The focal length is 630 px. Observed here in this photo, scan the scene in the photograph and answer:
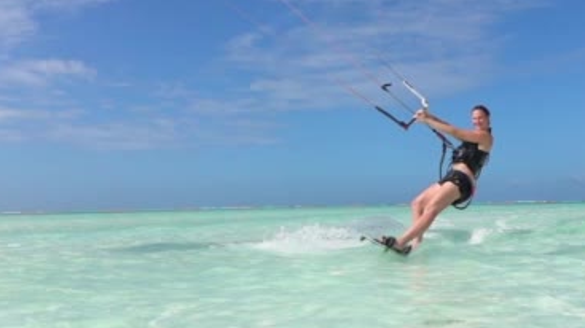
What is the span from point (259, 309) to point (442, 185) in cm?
488

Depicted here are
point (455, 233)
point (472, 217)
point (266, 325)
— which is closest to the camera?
point (266, 325)

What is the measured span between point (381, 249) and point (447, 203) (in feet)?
5.04

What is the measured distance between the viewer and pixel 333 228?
1475 centimetres

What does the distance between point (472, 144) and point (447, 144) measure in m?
0.55

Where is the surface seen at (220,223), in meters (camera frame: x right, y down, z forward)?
(-2.84, 2.41, 25.97)

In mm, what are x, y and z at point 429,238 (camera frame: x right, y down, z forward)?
(2683, 1456, 12242)

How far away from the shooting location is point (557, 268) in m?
7.57

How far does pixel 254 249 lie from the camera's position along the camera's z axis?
455 inches

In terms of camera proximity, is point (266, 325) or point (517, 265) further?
point (517, 265)

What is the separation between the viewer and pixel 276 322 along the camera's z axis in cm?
505

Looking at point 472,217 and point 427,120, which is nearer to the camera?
point 427,120

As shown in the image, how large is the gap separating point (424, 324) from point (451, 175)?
5262 mm

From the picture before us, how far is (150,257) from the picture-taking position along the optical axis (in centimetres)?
1097

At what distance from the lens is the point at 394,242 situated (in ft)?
30.5

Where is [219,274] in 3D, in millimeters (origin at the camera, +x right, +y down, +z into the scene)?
(-905, 1390, 8121)

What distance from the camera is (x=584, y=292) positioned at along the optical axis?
585cm

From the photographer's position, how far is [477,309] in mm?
5177

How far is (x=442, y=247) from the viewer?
1054 centimetres

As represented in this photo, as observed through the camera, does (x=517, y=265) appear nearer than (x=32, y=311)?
No

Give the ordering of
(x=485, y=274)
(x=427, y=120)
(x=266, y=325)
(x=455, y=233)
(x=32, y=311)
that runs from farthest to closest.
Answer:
(x=455, y=233) → (x=427, y=120) → (x=485, y=274) → (x=32, y=311) → (x=266, y=325)

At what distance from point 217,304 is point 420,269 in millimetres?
2946

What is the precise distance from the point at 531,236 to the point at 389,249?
16.1ft
